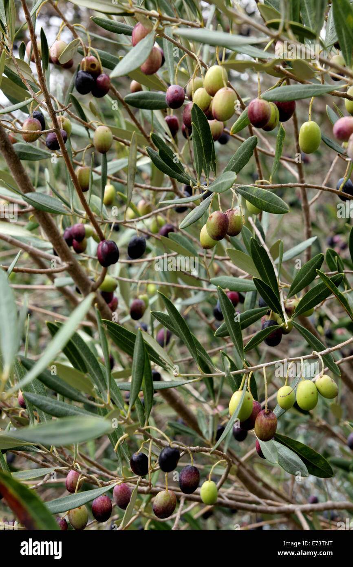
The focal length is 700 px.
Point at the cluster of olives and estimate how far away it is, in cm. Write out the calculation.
Location: (307, 393)
Edges: (277, 401), (336, 385)
Apparent size = √((336 - 277)² + (401 - 385)²) = 61 px
True size ≈ 3.9 cm
Distance = focal length × true size / apparent size = 700 × 3.9 / 61 = 44.8 cm
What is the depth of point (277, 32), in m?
0.362
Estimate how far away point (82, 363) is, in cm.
41.9
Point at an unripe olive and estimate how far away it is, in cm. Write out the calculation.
Location: (223, 104)
Edges: (217, 119), (229, 88)
Apparent size = √((229 - 217)² + (119 - 88)²) = 33 px
True size ≈ 2.2 cm
Distance = focal length × true size / apparent size = 700 × 2.2 / 33 = 46.7 cm
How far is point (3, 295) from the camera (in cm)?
33.1
